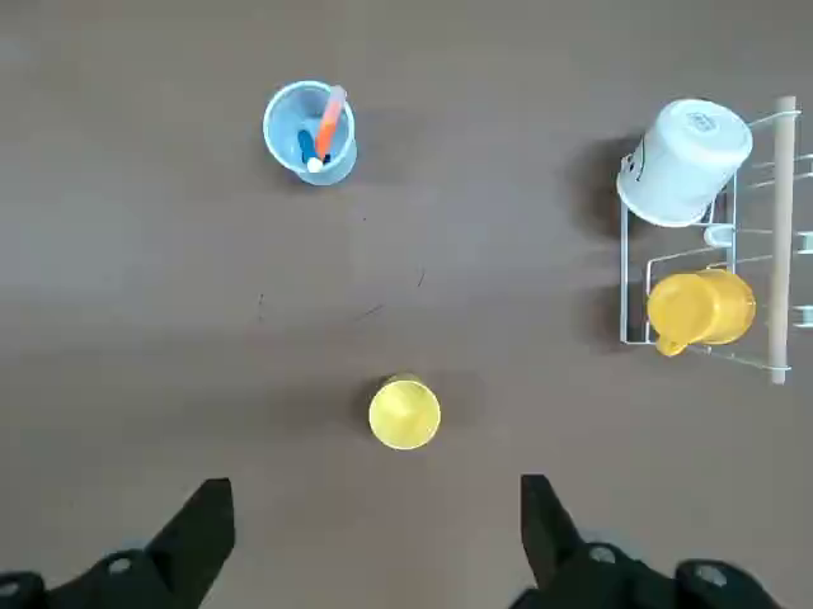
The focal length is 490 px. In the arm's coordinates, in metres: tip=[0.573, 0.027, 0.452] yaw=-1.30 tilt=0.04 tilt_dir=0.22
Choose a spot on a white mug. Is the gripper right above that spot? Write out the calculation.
White mug: at (686, 166)
Where the gripper would land: (401, 324)
Offset right in the image ≈ 0.258 m
Offset up in the image ≈ 0.156 m
Image right, in the arm's axes = (cos(yaw), sin(yaw)) = (cos(-1.30), sin(-1.30)) = (0.267, -0.964)
Image up, in the arm's axes = (-sin(yaw), cos(yaw)) = (0.964, 0.267)
Move = offset right * image right + offset up * image up = 0.258 * (0.267, -0.964) + 0.156 * (0.964, 0.267) = (0.219, -0.207) m
New position = tip + move = (0.573, 0.027) + (0.219, -0.207) = (0.792, -0.180) m
Length of the move = sqrt(0.219^2 + (-0.207)^2) = 0.301 m
Lined up (within 0.02 m)? 0.301 >= 0.02, so no
